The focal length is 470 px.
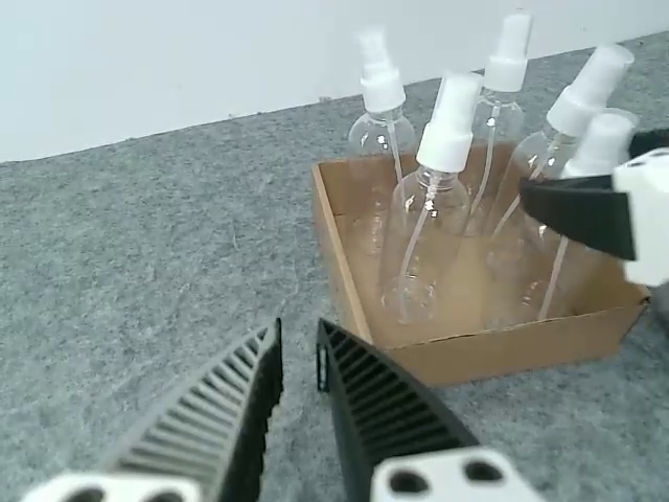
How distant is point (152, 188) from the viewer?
1.237ft

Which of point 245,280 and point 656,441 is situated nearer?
point 656,441

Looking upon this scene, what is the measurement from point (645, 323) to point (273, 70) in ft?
1.24

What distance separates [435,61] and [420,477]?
0.50 m

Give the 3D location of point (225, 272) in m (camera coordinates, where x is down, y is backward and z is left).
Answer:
(0.011, -0.316, 0.073)

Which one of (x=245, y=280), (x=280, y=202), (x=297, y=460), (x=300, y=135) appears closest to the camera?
(x=297, y=460)

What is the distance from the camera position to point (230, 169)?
39.0 cm

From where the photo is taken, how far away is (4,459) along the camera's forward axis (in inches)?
9.24

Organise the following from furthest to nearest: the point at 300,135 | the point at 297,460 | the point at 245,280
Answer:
the point at 300,135, the point at 245,280, the point at 297,460

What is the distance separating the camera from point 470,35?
1.615ft

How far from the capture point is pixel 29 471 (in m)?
0.23

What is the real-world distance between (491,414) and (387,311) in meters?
0.09

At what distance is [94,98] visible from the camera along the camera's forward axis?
0.43 m

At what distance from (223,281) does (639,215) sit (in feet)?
0.78

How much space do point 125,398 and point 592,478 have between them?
236mm

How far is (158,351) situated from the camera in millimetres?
276

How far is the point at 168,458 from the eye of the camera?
8.0 centimetres

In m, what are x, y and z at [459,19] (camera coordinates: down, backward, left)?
(-0.238, -0.476, -0.126)

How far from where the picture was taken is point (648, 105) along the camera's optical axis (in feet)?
1.51

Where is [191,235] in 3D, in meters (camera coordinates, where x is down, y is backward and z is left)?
(-0.014, -0.340, 0.102)

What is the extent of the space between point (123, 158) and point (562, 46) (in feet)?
1.61

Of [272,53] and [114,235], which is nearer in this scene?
[114,235]

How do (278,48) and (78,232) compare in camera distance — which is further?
(278,48)
